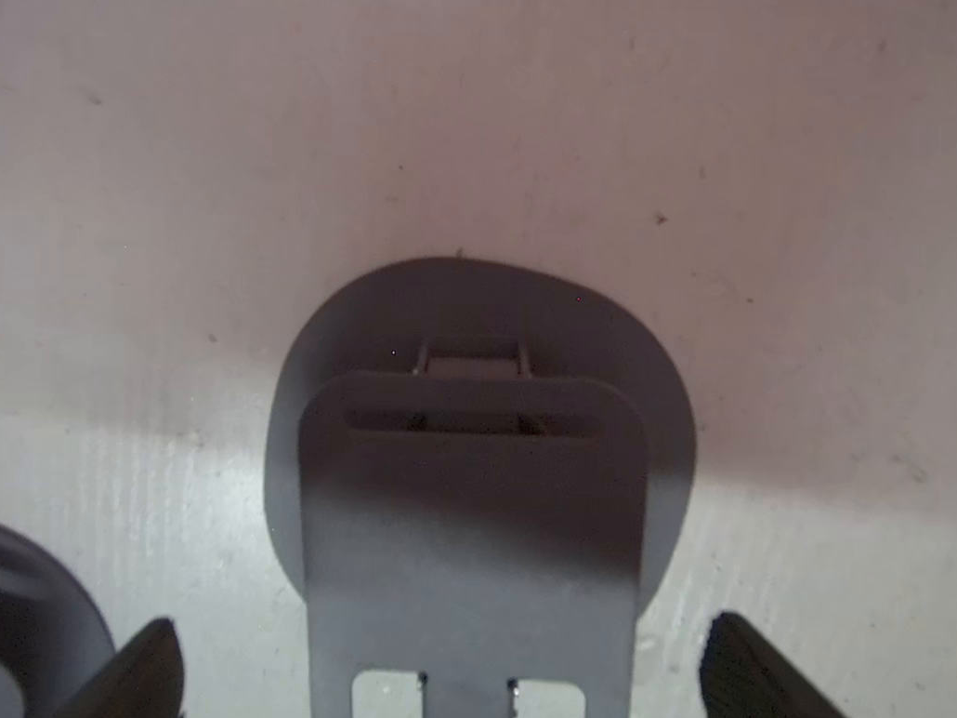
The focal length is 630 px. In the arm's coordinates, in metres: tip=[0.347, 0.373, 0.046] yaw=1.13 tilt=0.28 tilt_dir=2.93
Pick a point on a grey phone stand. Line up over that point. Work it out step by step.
Grey phone stand: pixel (502, 581)
Going straight down, the gripper lands at: (454, 652)
Offset right in the image ≈ 0.007 m
Offset up in the image ≈ 0.013 m
Image right, in the arm's axes = (cos(yaw), sin(yaw)) = (cos(1.13), sin(1.13)) = (0.427, 0.904)
Image up, in the arm's axes = (-sin(yaw), cos(yaw)) = (-0.904, 0.427)
Move = offset right * image right + offset up * image up = 0.007 * (0.427, 0.904) + 0.013 * (-0.904, 0.427) = (-0.009, 0.012) m
Goal = tip + move = (0.347, 0.373) + (-0.009, 0.012) = (0.338, 0.385) m
Length of the move = sqrt((-0.009)^2 + 0.012^2) = 0.015 m
Lined up to begin with (within 0.02 m)? 0.015 < 0.02, so yes
